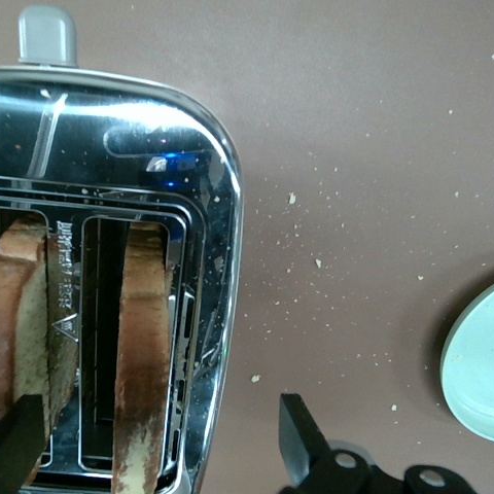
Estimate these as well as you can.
how far is the toaster at pixel (93, 151) off the gripper centerline, left or right? Report lengths in mm. Left by 27 mm.
distance left right from fingers to the slice at pixel (142, 355)? Report lengths in mm. Left by 6 mm.
Please tell me how far I should go up or down in the end effector's frame to center on the toaster at pixel (93, 151). Report lengths in mm. Up by 102 mm.
